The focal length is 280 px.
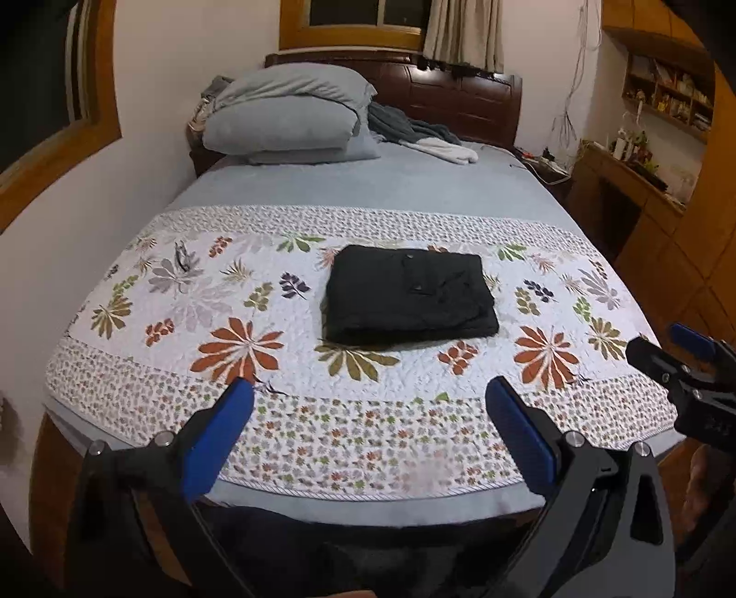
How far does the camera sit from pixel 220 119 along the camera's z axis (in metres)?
0.921

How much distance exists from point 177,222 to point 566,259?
1.296 metres

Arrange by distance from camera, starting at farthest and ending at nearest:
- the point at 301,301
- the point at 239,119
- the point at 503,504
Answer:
1. the point at 239,119
2. the point at 301,301
3. the point at 503,504

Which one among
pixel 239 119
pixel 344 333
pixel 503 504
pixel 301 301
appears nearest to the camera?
pixel 503 504

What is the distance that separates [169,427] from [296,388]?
239 millimetres

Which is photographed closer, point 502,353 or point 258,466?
point 258,466

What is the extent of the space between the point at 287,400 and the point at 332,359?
111 mm

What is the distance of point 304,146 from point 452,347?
1.019m

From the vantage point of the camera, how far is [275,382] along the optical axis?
44.0 cm

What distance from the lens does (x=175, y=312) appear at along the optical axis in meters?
0.515

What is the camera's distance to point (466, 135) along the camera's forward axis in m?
1.655

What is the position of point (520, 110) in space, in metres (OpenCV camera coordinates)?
(1.147, -1.448, 1.536)

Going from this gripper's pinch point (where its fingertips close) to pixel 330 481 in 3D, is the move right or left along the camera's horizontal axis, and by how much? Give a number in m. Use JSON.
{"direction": "left", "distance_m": 0.054}

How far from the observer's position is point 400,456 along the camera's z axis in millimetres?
370

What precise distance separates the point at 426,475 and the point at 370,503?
91 millimetres

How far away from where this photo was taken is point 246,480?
1.063 feet

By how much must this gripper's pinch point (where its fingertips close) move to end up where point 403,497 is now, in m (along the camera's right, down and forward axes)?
(0.049, 0.243, 0.200)

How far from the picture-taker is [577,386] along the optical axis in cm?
43.9

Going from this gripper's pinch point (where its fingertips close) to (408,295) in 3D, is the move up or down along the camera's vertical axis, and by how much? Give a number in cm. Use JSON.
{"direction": "up", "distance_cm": 4.8}

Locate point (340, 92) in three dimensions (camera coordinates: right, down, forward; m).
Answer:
(-0.121, -0.888, 0.952)

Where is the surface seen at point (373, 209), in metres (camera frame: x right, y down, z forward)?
(0.016, -0.304, 0.890)

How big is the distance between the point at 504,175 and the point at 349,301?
4.017 ft

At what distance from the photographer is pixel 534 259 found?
0.730 m

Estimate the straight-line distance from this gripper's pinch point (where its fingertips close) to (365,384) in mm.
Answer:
339

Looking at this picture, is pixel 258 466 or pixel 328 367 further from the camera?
pixel 328 367

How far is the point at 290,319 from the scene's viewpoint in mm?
544
